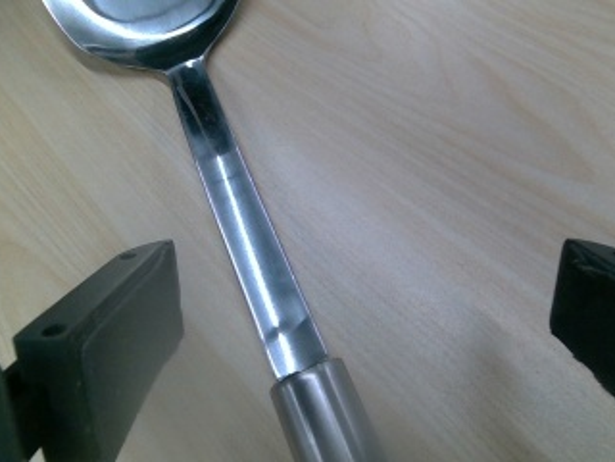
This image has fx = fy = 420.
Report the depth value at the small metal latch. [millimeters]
This photo doesn't show any small metal latch.
